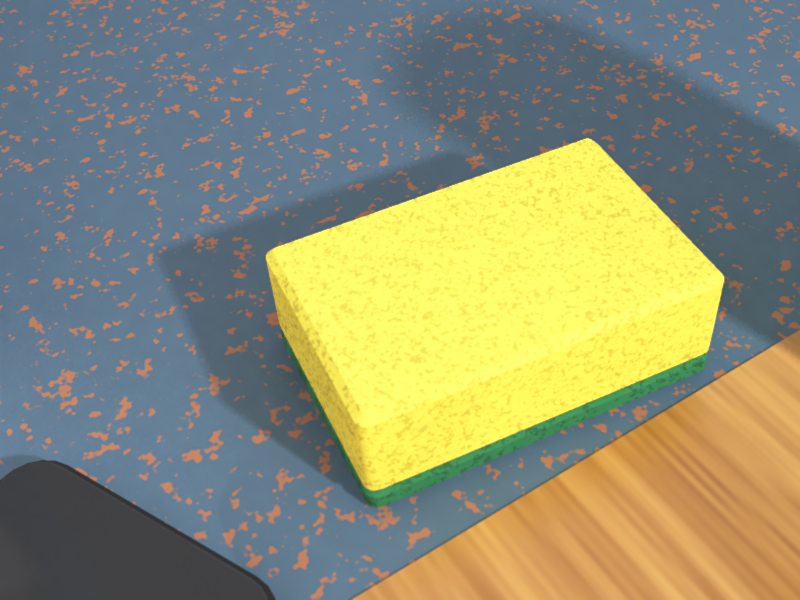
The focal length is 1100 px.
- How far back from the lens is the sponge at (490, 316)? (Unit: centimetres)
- 24.4 centimetres.
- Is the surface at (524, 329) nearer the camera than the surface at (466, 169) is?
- Yep.
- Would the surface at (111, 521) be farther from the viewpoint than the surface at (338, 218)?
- Nope.
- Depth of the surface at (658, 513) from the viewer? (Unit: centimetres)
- 24.5 centimetres.
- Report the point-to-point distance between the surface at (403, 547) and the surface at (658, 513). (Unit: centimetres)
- 5.7 centimetres.
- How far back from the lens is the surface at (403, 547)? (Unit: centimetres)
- 24.4 centimetres.
